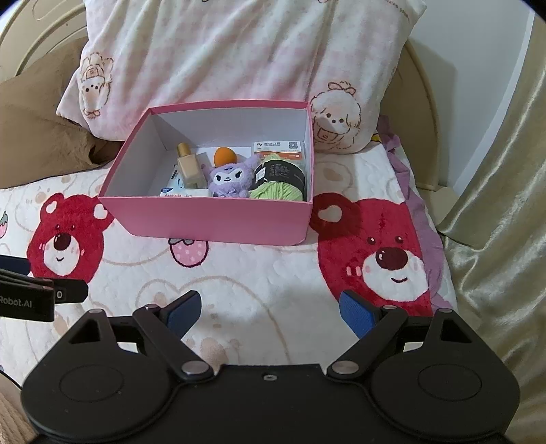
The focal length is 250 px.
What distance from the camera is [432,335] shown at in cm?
6.5

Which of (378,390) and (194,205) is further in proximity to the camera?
(194,205)

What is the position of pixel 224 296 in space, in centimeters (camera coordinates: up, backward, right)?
(-7.8, -32.8, -6.1)

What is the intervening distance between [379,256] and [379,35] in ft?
1.217

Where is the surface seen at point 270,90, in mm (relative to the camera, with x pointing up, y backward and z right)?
(250, -382, 0)

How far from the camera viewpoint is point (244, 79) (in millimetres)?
379

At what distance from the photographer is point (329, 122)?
0.407m

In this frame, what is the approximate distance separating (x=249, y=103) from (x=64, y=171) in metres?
0.453

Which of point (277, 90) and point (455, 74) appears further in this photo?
point (455, 74)

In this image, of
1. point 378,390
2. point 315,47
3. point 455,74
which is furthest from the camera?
point 455,74

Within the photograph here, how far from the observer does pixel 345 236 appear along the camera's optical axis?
364 mm

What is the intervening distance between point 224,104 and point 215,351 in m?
0.372

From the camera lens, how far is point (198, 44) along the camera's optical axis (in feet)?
1.088

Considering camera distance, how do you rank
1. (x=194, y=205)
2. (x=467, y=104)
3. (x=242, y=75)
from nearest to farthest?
(x=194, y=205)
(x=242, y=75)
(x=467, y=104)

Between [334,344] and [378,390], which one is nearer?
[378,390]

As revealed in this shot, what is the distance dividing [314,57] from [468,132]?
2.039ft

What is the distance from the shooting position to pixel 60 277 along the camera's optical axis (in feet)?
1.093

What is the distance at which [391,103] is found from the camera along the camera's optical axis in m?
0.510

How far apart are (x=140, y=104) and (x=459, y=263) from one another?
0.857 meters

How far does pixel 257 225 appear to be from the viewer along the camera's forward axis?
32.0 cm

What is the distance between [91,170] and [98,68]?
22.8 centimetres

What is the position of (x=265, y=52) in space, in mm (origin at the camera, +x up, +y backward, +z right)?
(308, -342, -8)

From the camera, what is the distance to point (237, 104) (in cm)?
37.6
